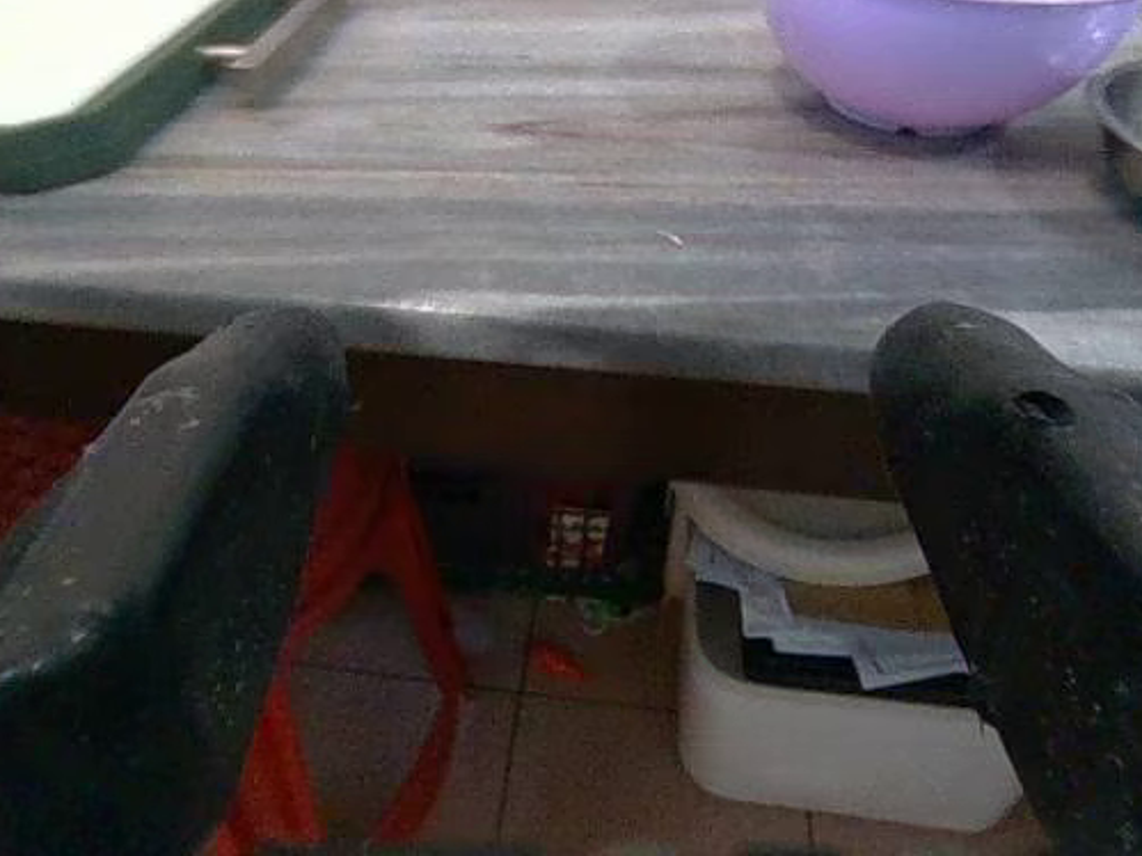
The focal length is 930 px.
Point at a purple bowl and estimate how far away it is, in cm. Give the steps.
Pixel: (957, 8)
Edge pixels: (767, 10), (1128, 32)
Apparent size = √((1128 − 767)² + (32 − 10)²) = 362 px
Physical size ≈ 11.0 cm
Distance from the camera = focal length × physical size / apparent size = 930 × 11.0 / 362 = 28.3 cm
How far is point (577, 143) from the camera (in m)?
0.32
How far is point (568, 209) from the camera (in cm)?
27.9
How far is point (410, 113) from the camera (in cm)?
33.1
